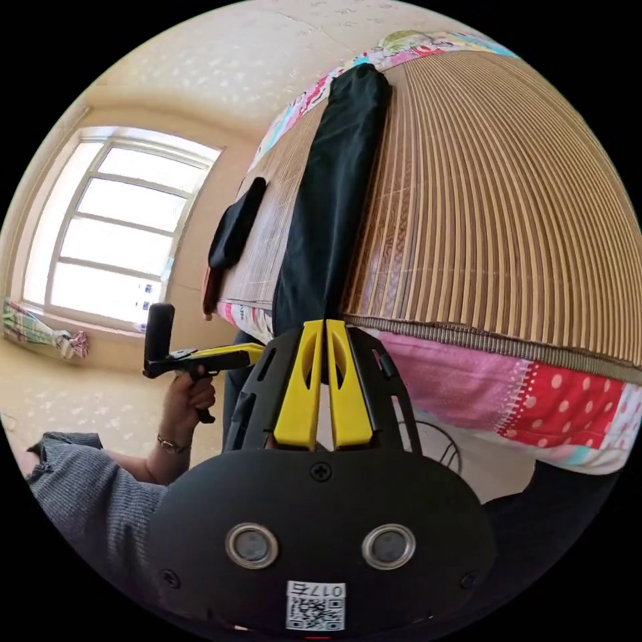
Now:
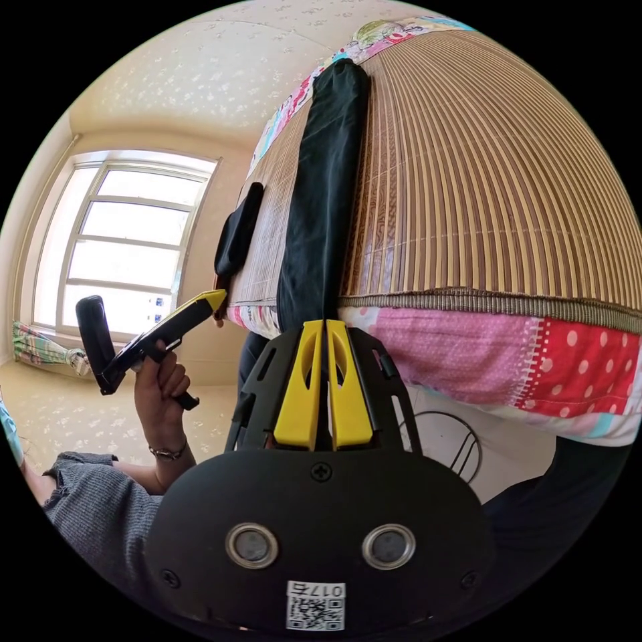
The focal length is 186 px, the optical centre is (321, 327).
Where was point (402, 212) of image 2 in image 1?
[411, 238]
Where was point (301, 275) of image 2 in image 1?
[302, 284]
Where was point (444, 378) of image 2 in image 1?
[435, 404]
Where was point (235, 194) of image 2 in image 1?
[235, 186]
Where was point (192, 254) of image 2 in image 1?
[186, 243]
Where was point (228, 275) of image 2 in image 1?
[221, 269]
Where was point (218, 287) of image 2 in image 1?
[209, 280]
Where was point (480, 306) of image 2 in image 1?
[476, 344]
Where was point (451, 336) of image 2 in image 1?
[446, 367]
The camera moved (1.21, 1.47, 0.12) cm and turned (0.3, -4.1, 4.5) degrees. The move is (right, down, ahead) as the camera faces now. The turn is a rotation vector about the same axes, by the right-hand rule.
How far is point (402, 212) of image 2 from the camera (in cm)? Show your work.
Match in image 1: (411, 238)
Lens distortion: too large to triangulate
Depth ≈ 12.9 cm
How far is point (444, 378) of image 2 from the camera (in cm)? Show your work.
Match in image 1: (435, 404)
Lens distortion: too large to triangulate
Depth ≈ 10.6 cm
